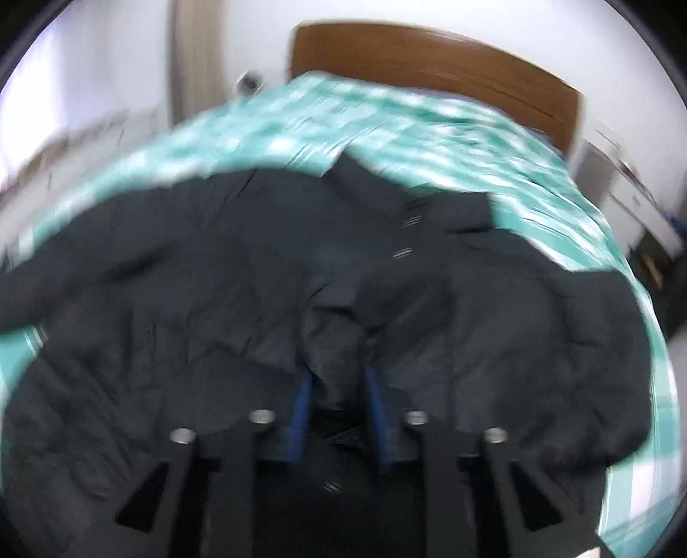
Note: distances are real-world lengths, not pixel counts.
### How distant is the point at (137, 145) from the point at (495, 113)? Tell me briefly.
roughly 225.7 cm

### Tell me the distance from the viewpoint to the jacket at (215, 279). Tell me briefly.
About 18.7 cm from the camera.

